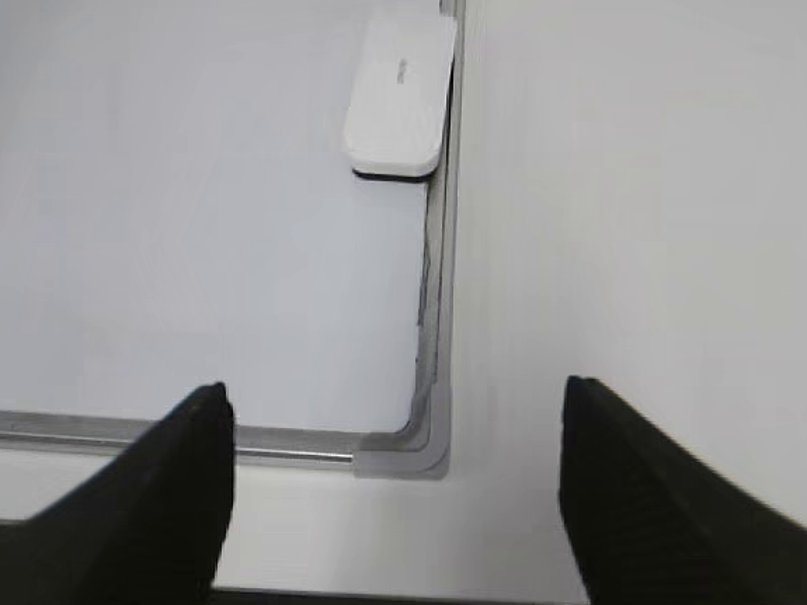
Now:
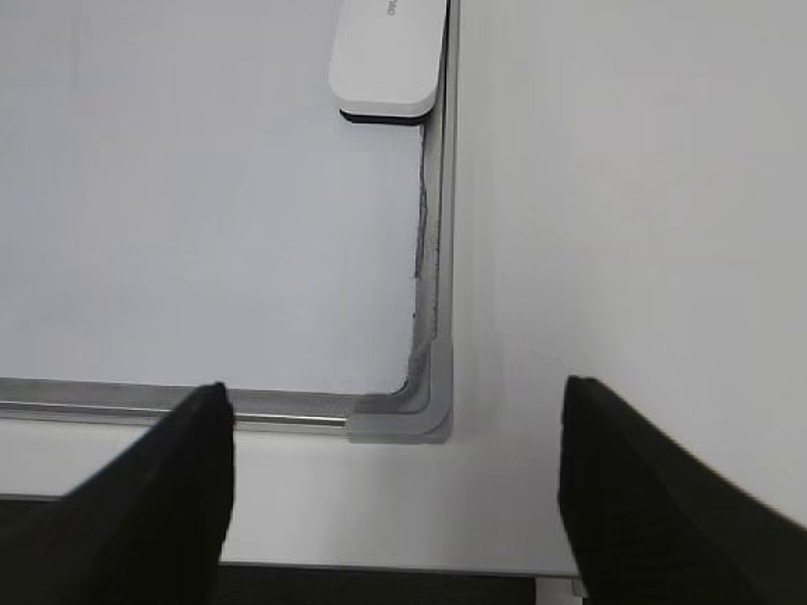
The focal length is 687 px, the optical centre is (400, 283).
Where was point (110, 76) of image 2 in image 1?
[141, 135]
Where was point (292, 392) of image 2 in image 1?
[303, 430]
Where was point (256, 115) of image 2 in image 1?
[274, 173]
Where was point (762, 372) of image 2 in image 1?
[738, 418]
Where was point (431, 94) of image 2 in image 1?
[435, 156]
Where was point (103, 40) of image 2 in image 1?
[135, 101]
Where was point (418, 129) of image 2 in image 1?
[423, 187]
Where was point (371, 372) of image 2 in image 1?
[376, 412]
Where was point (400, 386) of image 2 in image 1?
[402, 426]
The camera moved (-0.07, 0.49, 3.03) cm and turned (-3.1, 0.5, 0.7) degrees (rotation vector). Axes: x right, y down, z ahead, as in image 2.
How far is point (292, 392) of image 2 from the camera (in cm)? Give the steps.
In image 1: (303, 430)
Lens distortion: small
Without the rotation = (303, 430) rotated by (3.1, -0.5, -0.7) degrees = (299, 393)
Disparity in x = 299 − 292 = 7 px, too small to triangulate
Depth ≈ 32.2 cm
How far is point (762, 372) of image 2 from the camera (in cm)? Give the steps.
In image 1: (738, 418)
Lens distortion: small
Without the rotation = (738, 418) rotated by (3.1, -0.5, -0.7) degrees = (729, 375)
Disparity in x = 729 − 762 = -33 px
Pixels from centre = 729 − 400 = 329 px
Depth = (focal length × move right − pixels from centre × move ahead) ÷ disparity = (687 × (-0.07) − 329 × 3.03) ÷ (-33) = (-48.09 − 996.87) ÷ (-33) = -1044.96 ÷ (-33) = 31.7 cm
